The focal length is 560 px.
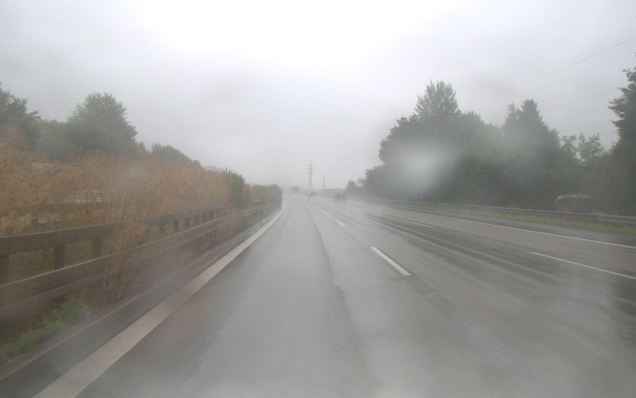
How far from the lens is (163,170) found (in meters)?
13.6

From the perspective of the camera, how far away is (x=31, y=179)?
6546 millimetres

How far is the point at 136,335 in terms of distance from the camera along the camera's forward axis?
6.06 metres

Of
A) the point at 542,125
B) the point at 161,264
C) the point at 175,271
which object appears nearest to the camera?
the point at 161,264

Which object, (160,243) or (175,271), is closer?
(160,243)

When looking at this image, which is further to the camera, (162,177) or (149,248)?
(162,177)

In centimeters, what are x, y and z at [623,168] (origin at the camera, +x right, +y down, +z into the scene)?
(2089, -199, 3797)

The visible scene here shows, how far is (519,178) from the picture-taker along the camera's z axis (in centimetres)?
5638

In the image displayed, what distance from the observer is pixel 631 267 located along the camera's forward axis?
12222 millimetres

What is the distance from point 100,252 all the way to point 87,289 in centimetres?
138

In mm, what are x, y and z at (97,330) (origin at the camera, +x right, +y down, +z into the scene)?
(-2387, 1350, 6055)

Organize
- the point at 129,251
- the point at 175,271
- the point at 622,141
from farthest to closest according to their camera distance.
the point at 622,141
the point at 175,271
the point at 129,251

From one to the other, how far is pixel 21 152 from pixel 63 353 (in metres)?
2.64

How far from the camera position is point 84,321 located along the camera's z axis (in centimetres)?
606

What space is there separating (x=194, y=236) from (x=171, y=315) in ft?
21.9

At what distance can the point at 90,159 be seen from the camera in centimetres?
1142

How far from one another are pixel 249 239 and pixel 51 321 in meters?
12.4

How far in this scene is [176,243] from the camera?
31.7ft

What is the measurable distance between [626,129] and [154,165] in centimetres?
3085

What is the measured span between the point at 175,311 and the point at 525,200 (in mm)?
55919

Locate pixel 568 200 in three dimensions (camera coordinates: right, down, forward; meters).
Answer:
(19.80, 0.10, 43.97)

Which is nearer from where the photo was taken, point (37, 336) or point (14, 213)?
point (37, 336)

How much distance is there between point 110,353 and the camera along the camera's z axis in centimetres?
529
